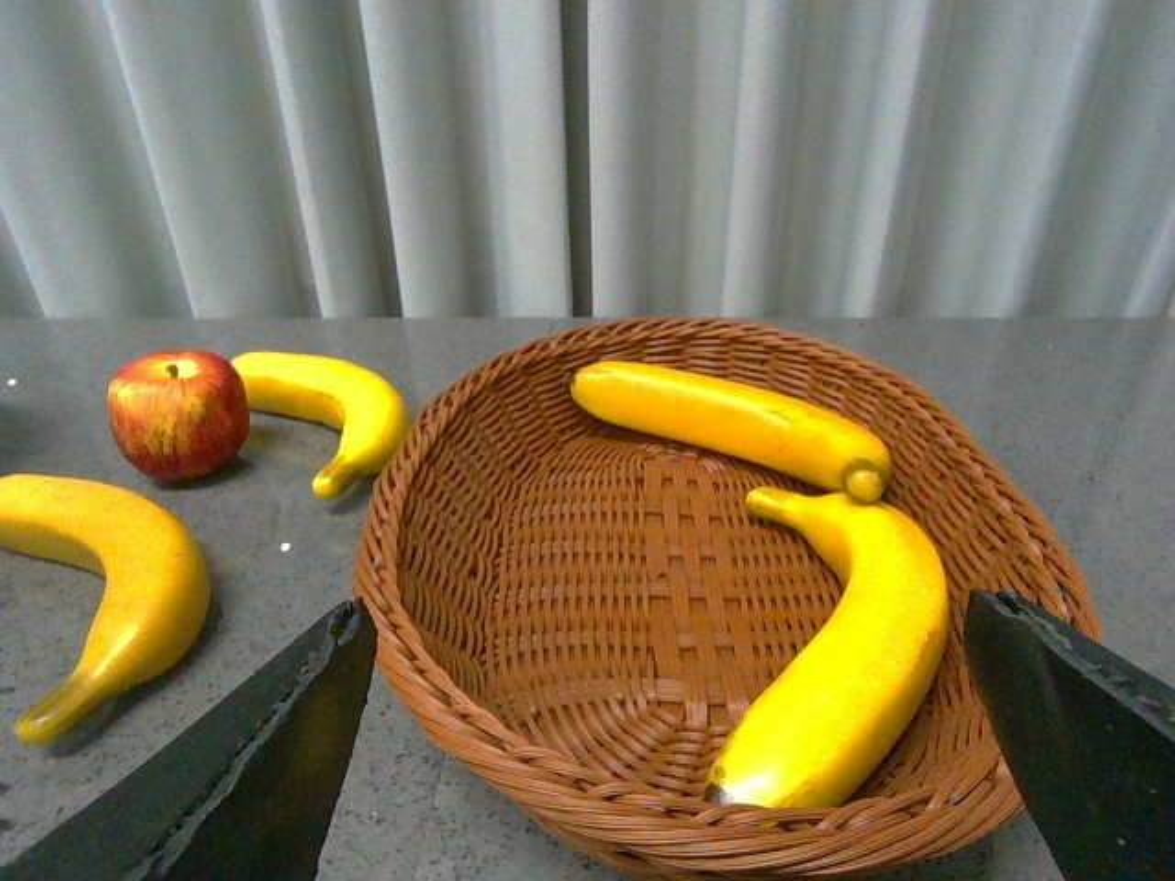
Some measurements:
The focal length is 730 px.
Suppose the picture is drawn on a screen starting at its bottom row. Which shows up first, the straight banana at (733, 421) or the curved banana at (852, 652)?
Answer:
The curved banana
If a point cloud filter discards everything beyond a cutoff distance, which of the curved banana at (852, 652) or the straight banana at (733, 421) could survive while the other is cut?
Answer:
The curved banana
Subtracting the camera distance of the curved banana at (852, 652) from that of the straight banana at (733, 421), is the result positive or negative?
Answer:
Positive
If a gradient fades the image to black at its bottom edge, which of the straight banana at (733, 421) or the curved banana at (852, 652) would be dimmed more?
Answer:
The curved banana
